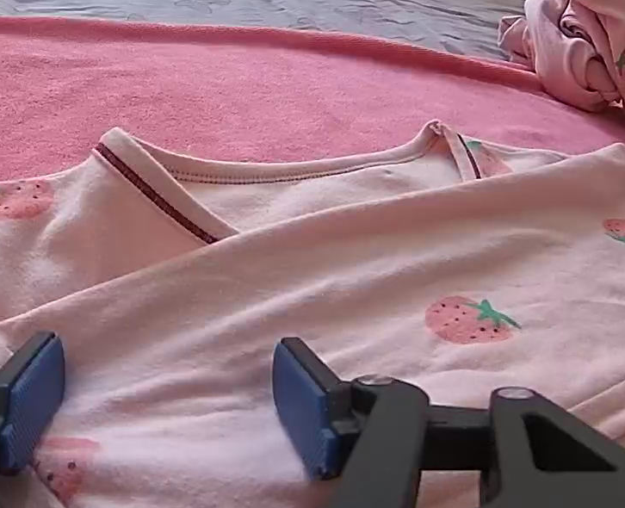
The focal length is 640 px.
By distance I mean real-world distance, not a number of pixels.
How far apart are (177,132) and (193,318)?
0.123 metres

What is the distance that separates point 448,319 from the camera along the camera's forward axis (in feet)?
0.682

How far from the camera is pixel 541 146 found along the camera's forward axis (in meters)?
0.402

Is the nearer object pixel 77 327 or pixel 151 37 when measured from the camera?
pixel 77 327

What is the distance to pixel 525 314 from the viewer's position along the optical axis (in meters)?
0.224

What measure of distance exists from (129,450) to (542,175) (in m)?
0.240

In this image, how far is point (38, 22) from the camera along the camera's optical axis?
320mm

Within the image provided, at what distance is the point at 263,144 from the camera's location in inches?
11.15

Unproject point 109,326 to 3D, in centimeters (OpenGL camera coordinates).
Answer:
(-5.0, -1.9, -15.6)

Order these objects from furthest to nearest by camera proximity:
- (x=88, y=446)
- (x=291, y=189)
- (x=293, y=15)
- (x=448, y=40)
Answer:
(x=448, y=40)
(x=293, y=15)
(x=291, y=189)
(x=88, y=446)

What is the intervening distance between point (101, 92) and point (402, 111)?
0.175m

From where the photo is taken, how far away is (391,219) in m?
0.237

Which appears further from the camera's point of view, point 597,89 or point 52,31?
point 597,89

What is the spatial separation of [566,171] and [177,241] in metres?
0.212

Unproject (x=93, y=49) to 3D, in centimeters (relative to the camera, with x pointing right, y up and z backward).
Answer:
(-11.7, 11.1, -32.3)

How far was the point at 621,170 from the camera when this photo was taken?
1.104 feet

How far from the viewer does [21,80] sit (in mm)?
270

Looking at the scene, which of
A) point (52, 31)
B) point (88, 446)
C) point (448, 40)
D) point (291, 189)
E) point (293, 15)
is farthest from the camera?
point (448, 40)

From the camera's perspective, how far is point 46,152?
0.758 ft

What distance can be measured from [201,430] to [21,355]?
0.044 meters

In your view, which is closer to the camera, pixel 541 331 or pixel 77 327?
pixel 77 327

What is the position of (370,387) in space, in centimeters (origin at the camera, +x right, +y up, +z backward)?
(1.1, -2.3, -11.0)

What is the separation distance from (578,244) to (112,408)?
22.2cm
